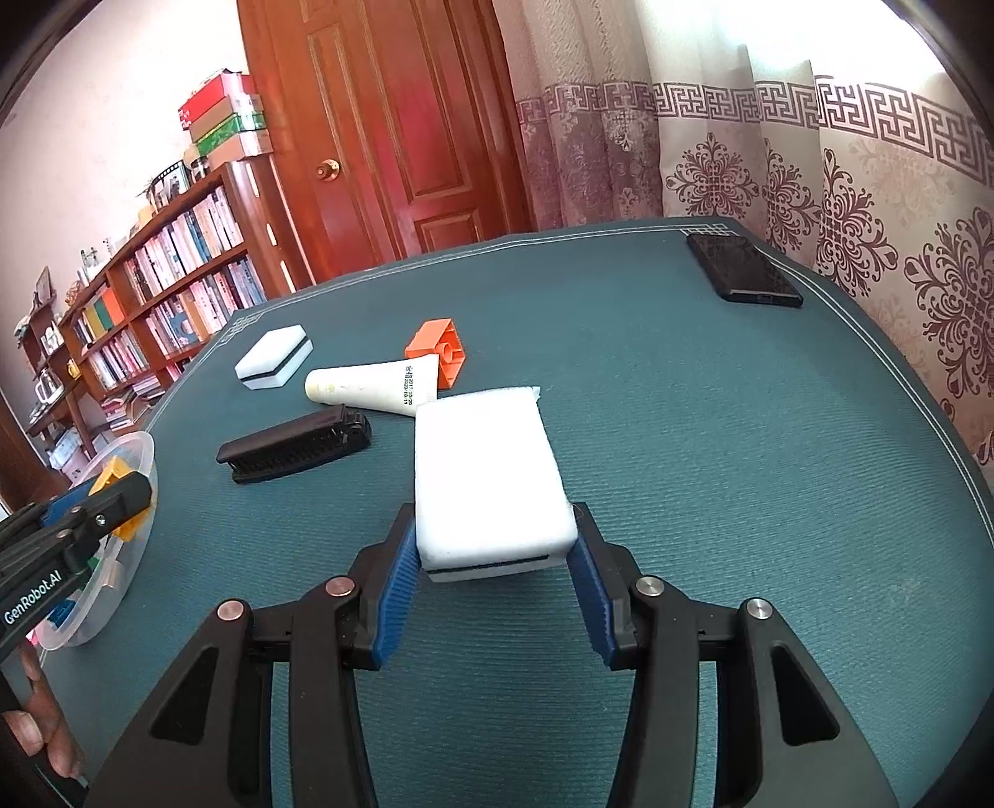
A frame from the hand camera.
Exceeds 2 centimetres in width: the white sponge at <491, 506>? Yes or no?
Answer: yes
